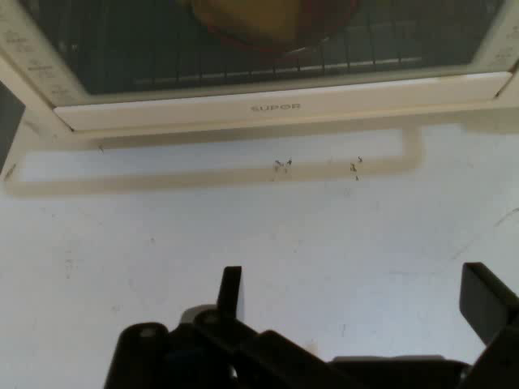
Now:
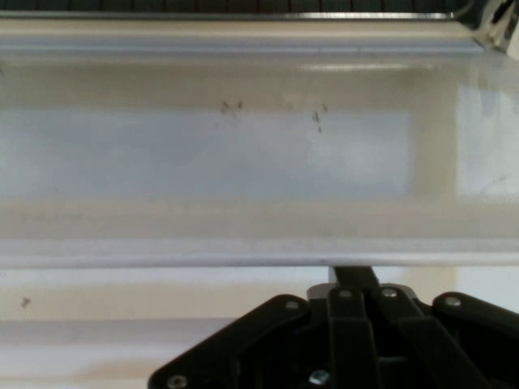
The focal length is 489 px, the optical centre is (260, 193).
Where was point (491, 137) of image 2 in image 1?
[503, 173]
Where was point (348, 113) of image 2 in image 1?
[379, 161]
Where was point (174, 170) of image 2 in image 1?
[241, 218]
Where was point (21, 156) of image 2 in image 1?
[123, 216]
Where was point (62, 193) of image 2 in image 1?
[156, 242]
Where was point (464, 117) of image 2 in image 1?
[478, 157]
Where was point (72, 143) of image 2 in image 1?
[160, 202]
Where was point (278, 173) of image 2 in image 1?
[325, 216]
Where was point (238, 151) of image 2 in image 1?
[291, 200]
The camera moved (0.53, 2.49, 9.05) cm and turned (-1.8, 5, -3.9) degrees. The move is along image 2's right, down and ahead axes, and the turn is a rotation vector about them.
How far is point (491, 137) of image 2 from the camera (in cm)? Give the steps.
Same point in image 1: (503, 173)
Lens distortion: small
Corrected for the turn = (503, 173) rotated by (1.8, -5, 3.9) degrees = (453, 173)
Disparity in x = 453 - 491 = -38 px
Pixels from centre = 453 - 260 = 193 px
Depth = (focal length * move right - pixels from centre * move ahead) / disparity = (489 * 0.53 - 193 * 9.05) / (-38) = (259.17 - 1746.65) / (-38) = -1487.48 / (-38) = 39.1 cm
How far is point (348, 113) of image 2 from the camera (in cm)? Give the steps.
Same point in image 1: (379, 161)
Lens distortion: small
Corrected for the turn = (379, 161) rotated by (1.8, -5, 3.9) degrees = (337, 153)
Disparity in y = 153 - 113 = 40 px
Pixels from centre = 153 - 193 = -40 px
Depth = (focal length * move down - pixels from centre * move ahead) / disparity = (489 * 2.49 - (-40) * 9.05) / 40 = (1217.61 - (-362)) / 40 = 1579.61 / 40 = 39.5 cm
